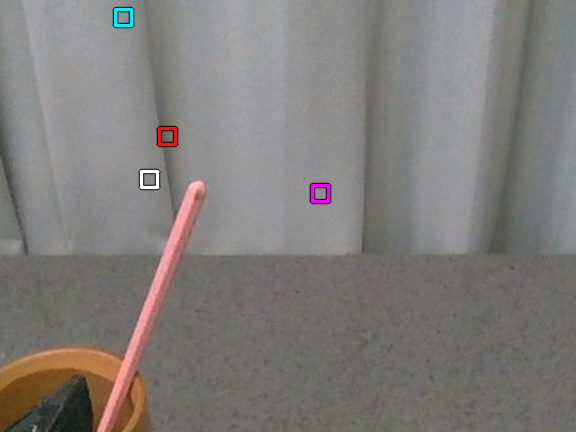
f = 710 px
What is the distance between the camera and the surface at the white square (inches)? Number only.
24.4
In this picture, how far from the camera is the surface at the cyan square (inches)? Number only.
21.6
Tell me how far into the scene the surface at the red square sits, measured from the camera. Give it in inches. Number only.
24.6
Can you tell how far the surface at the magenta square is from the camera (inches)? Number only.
24.7
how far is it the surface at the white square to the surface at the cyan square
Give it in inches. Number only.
5.5
